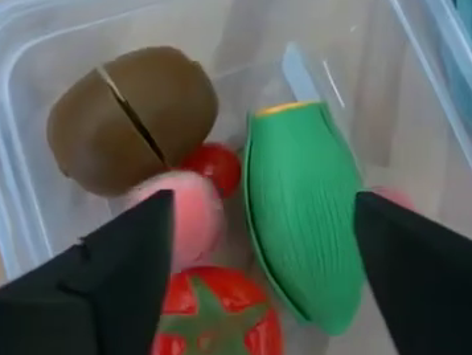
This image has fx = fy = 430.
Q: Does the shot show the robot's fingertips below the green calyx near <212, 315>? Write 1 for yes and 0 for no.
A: 0
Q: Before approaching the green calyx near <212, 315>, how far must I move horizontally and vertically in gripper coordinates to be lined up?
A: left 1.5 centimetres and down 4.6 centimetres
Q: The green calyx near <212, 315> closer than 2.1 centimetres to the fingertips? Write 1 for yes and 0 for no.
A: 0
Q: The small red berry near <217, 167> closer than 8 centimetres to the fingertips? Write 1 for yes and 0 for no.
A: 1
